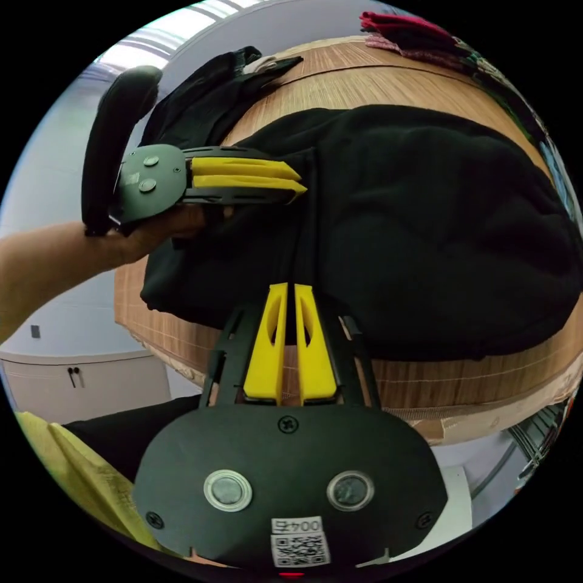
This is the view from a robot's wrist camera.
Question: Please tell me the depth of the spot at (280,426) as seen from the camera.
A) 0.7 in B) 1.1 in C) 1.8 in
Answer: C

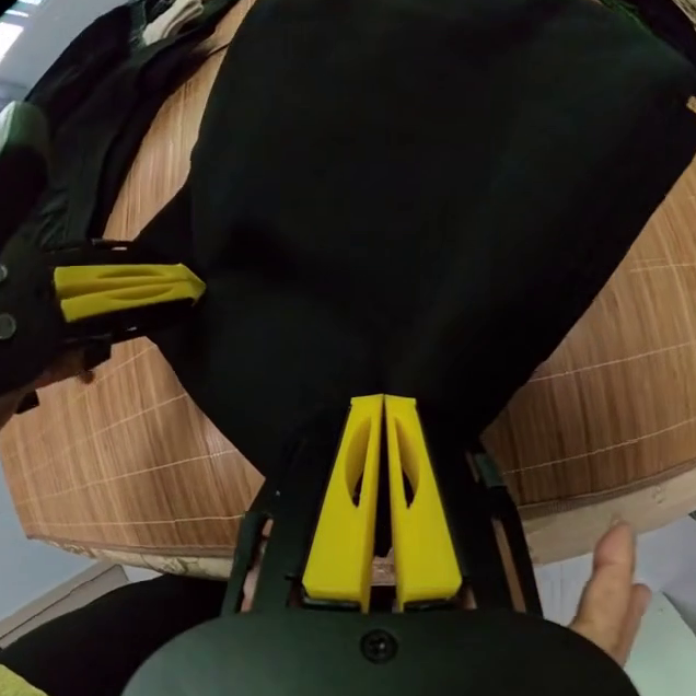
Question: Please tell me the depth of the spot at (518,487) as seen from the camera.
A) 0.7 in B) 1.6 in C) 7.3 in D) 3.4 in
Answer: C

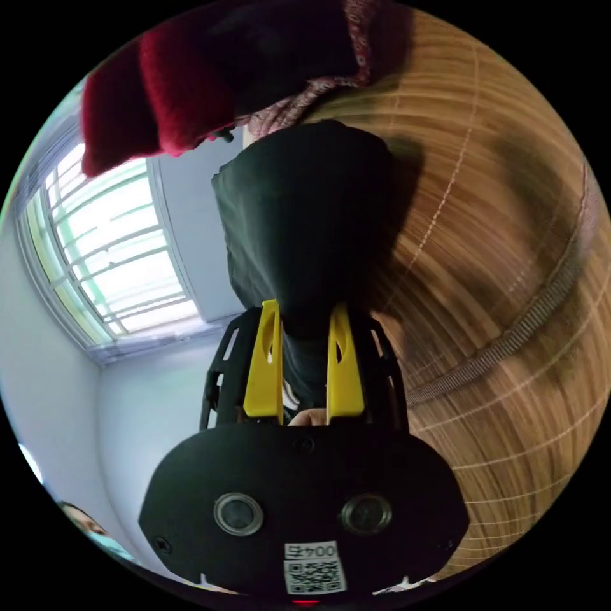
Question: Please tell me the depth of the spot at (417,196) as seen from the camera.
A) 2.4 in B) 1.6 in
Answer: A

